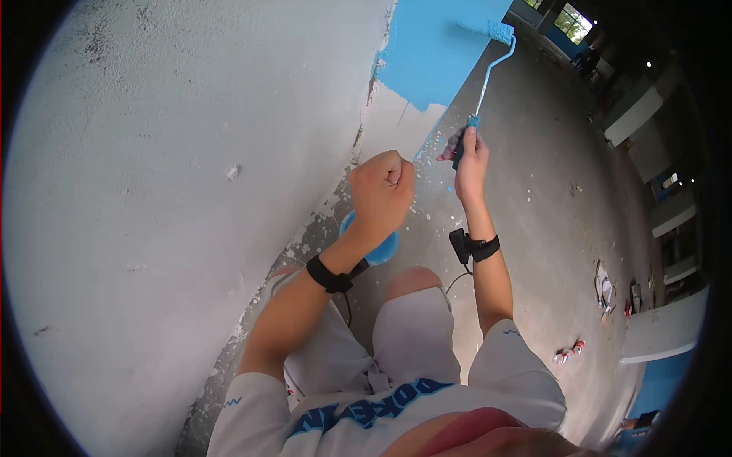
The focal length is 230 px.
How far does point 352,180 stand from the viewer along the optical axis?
0.27m

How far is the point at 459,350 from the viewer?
0.75 metres

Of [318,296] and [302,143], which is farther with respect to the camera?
[302,143]

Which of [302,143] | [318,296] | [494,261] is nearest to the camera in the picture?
[318,296]

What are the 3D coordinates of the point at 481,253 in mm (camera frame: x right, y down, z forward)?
(220, 57, 383)

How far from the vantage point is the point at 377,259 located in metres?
0.68

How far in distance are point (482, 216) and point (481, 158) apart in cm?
9.9

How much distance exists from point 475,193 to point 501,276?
0.524 ft

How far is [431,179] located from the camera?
0.95 metres

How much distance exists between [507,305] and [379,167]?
1.160 ft

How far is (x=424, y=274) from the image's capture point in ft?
1.23

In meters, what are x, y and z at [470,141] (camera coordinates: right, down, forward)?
(0.185, -0.136, 0.346)

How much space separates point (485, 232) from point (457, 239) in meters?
0.07

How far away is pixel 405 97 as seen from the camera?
0.53 meters

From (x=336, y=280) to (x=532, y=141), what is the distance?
5.707 ft

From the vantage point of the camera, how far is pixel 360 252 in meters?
0.30

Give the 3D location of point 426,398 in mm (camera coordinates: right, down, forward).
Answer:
(86, 233, 235)

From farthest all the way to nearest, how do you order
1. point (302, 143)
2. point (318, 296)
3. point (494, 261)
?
point (302, 143), point (494, 261), point (318, 296)

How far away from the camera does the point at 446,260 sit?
2.773ft

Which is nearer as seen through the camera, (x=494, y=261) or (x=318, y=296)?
(x=318, y=296)

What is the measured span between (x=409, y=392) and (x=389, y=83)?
652 mm

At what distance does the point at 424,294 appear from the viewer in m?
0.32
